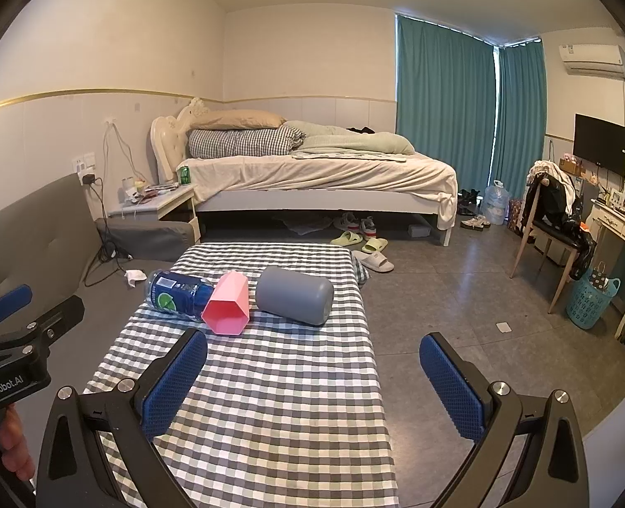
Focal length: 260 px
Input: Compared to point [275, 470], how much farther from the lens is the table located at [273, 414], in cm?
Output: 6.1
Input: How far is point [164, 415] from where the picture was taken, in cm?
Output: 6.3
Input: distance camera point [476, 326]
[cm]
Output: 101.9
Input: Find the depth of point [521, 229]. [cm]
Output: 198.4
Input: Please determine whether point [286, 71] is closer to the camera than point [187, 446]. Return a boolean.
Output: false
